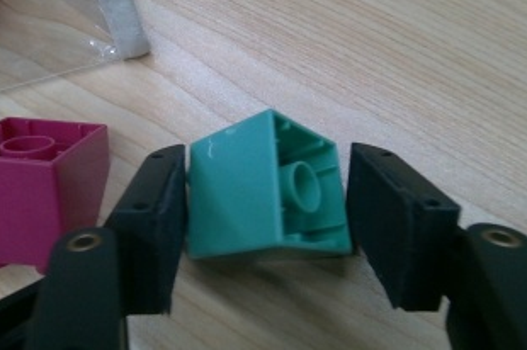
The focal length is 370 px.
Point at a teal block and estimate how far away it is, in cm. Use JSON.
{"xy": [267, 209], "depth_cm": 7.2}
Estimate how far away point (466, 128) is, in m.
0.12
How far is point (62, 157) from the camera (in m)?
0.09
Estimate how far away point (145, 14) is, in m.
0.14
